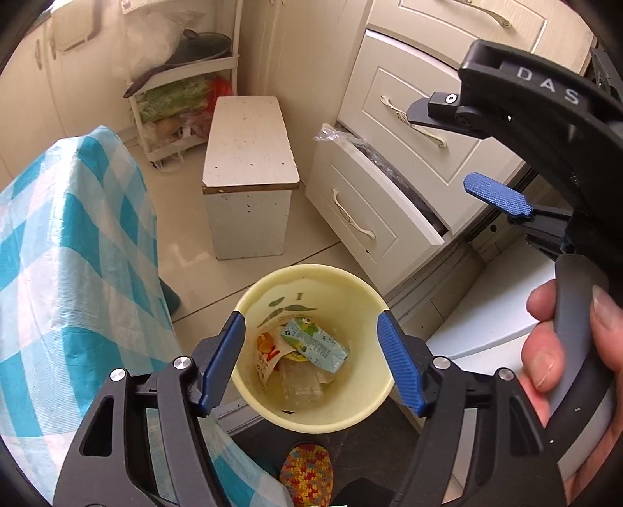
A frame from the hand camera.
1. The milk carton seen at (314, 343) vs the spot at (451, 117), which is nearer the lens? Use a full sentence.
Depth-wise, of the milk carton seen at (314, 343) and the spot at (451, 117), the nearer is the spot at (451, 117).
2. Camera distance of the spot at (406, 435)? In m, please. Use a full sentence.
The estimated depth of the spot at (406, 435) from the camera is 0.415 m.
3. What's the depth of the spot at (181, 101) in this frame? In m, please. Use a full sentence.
The spot at (181, 101) sits 0.564 m from the camera.
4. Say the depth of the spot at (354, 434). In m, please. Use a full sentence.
In camera coordinates, the spot at (354, 434) has a depth of 0.412 m.
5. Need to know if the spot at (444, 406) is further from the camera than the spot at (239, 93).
nope
